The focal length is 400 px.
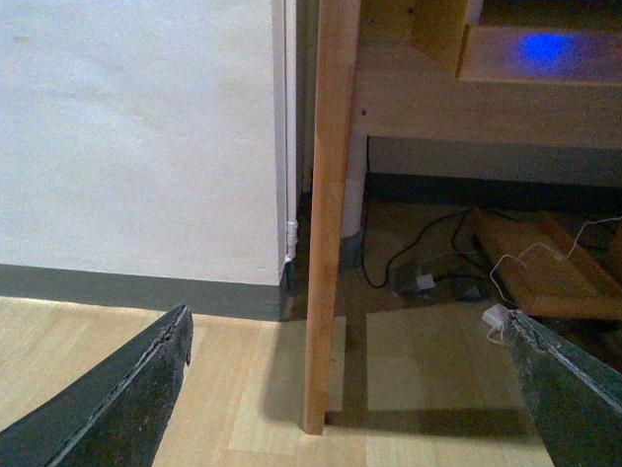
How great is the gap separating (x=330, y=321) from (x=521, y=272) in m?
0.754

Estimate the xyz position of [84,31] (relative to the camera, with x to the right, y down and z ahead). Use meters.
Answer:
(-0.381, -0.340, 0.663)

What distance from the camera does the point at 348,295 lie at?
1125mm

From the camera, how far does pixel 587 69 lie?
0.345 meters

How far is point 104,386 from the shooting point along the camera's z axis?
0.230ft

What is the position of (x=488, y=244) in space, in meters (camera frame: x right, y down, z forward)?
(0.574, 0.035, 1.270)

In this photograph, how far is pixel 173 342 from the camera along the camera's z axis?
0.291 ft

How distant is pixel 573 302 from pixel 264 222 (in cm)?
78.8

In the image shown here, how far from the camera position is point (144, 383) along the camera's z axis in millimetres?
78

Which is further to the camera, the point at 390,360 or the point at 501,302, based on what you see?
the point at 501,302

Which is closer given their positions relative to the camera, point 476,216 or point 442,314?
point 442,314

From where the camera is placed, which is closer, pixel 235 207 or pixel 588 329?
pixel 235 207

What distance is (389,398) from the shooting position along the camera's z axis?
0.831m

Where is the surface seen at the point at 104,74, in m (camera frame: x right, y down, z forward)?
(-0.366, -0.281, 0.697)

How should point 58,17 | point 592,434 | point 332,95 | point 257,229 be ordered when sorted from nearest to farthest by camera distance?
point 592,434 → point 332,95 → point 58,17 → point 257,229

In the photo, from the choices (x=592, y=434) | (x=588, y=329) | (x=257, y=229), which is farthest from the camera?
(x=588, y=329)

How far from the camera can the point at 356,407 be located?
31.90 inches

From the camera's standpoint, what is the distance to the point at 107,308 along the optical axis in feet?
3.418

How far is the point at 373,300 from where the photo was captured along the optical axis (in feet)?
3.653

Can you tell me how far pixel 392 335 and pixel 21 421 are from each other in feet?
3.247

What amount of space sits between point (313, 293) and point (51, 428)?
509mm

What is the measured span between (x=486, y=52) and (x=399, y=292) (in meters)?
0.865

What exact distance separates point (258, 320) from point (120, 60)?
642mm
